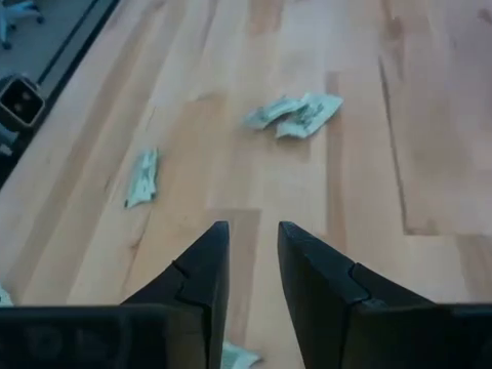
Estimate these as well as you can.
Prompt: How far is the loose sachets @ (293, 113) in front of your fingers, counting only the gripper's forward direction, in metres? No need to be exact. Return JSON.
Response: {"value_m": 0.17}

